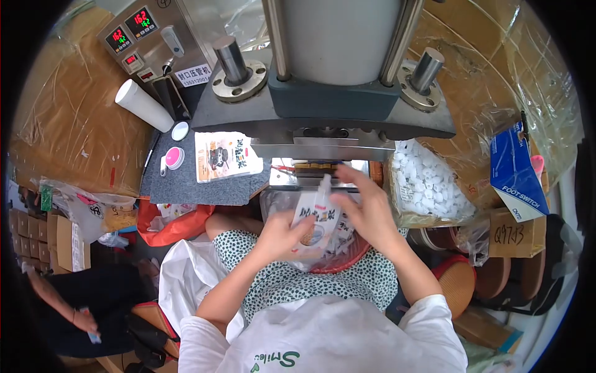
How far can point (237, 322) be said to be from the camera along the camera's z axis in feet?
1.489

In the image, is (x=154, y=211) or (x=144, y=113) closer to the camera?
(x=144, y=113)

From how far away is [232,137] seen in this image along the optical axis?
0.419 m

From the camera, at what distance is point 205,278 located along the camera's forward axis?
17.67 inches

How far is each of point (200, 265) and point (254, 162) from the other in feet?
1.116

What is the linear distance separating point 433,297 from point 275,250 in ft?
0.960

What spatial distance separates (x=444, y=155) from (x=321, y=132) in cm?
23.0

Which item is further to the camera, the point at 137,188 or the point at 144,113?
the point at 137,188

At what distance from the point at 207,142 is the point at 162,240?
0.424m

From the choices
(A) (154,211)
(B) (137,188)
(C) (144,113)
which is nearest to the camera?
(C) (144,113)

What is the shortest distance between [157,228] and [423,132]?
81.1 cm

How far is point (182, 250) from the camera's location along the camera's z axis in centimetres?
47.2

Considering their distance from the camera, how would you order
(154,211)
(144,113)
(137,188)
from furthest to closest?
(154,211)
(137,188)
(144,113)

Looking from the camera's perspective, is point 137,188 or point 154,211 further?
point 154,211

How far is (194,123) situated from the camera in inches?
5.72

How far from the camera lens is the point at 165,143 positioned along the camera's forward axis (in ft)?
1.432

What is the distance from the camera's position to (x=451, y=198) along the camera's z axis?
0.302 m

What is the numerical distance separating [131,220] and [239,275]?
486 millimetres

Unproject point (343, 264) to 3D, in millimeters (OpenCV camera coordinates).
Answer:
(134, 237, 540)

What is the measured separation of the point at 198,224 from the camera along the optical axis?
56.6cm

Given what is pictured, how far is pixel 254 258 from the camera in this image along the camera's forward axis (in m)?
0.281

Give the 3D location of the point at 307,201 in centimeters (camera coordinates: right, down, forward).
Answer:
(1.3, 2.3, 31.8)

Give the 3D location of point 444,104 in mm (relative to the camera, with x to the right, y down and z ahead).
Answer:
(146, -83, 138)
